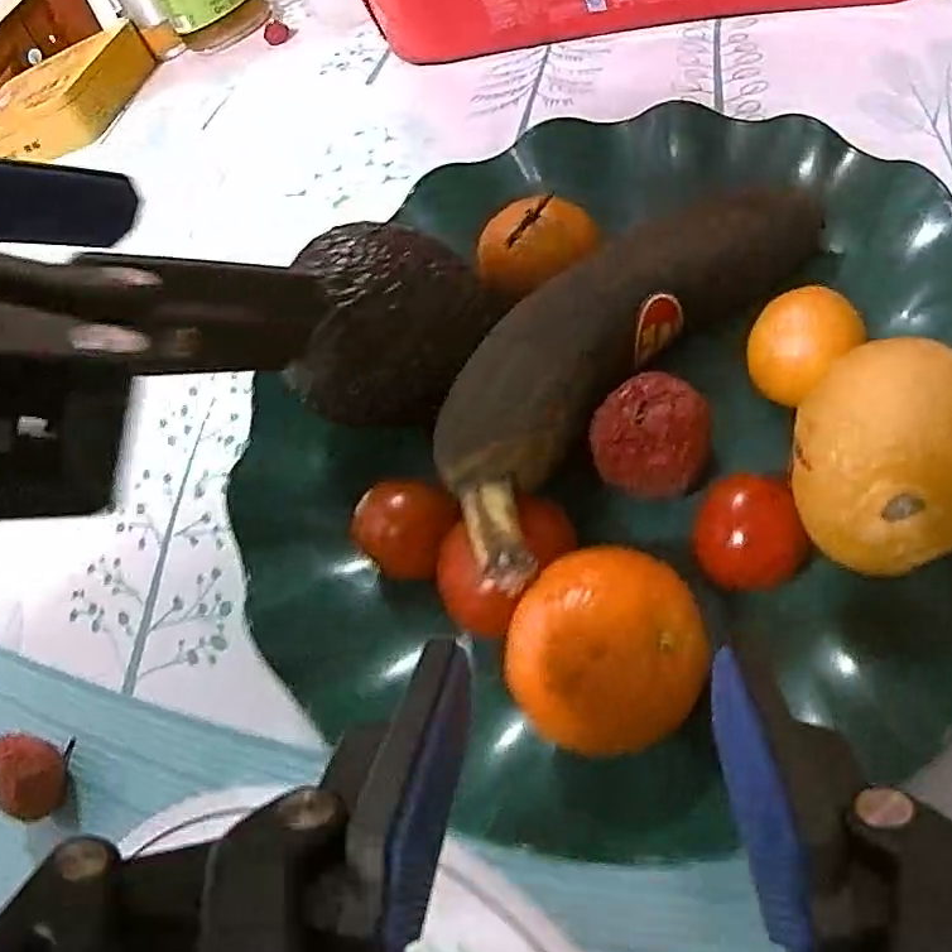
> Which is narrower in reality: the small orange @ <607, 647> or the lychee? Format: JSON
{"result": "lychee"}
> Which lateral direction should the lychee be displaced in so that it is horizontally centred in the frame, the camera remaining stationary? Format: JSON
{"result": "left"}
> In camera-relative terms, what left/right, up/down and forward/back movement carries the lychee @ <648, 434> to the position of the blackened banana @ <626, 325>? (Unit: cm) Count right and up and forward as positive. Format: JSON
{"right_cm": -0.4, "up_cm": 2.9, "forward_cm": 1.5}
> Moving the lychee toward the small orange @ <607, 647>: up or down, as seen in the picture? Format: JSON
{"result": "down"}
